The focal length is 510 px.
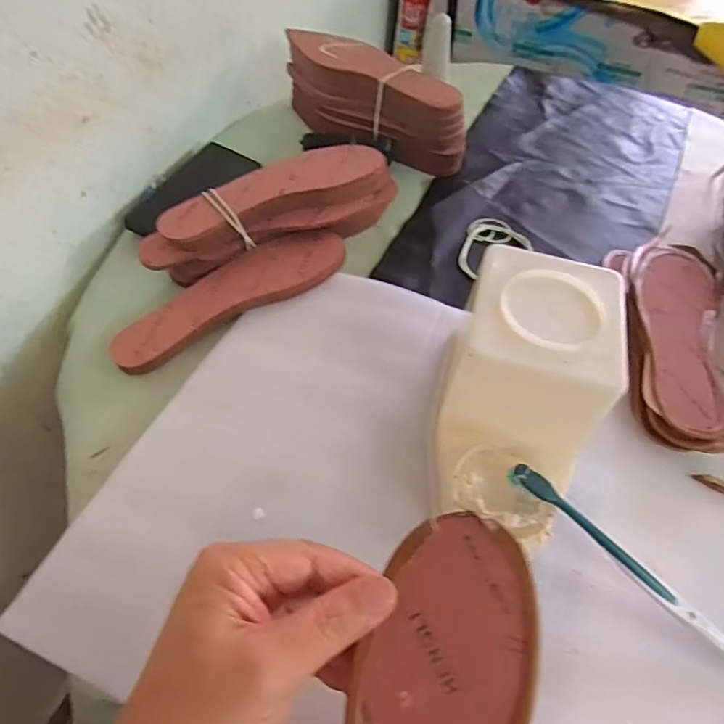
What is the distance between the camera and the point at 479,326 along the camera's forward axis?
0.327m

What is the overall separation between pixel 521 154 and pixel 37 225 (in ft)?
1.852

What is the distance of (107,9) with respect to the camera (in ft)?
1.522

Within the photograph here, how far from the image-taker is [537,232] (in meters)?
0.583

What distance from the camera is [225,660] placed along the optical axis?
0.642 ft

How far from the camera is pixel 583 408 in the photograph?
31.6 cm

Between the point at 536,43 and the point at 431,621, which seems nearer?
the point at 431,621

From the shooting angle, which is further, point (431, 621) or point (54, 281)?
point (54, 281)

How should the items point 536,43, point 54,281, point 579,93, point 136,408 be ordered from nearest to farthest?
1. point 136,408
2. point 54,281
3. point 579,93
4. point 536,43

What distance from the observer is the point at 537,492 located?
13.00 inches

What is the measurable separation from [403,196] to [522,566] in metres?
0.463

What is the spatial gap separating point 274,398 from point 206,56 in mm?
441

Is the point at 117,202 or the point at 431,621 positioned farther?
the point at 117,202

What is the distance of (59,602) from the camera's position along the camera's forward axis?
316 mm

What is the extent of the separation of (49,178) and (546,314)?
44.7 cm

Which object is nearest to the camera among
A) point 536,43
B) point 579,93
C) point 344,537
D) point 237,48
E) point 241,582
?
point 241,582

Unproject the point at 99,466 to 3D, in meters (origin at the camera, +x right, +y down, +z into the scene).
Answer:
(-0.201, 0.080, 0.394)

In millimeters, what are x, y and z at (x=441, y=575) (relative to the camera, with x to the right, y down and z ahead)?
(35, 94, 226)

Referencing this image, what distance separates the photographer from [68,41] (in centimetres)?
44.0

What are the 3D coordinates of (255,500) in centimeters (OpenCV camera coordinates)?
(-7.4, 9.7, 36.0)

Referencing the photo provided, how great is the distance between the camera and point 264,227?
50.7 cm

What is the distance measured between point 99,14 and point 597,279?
18.97 inches

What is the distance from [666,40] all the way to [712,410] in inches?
31.25
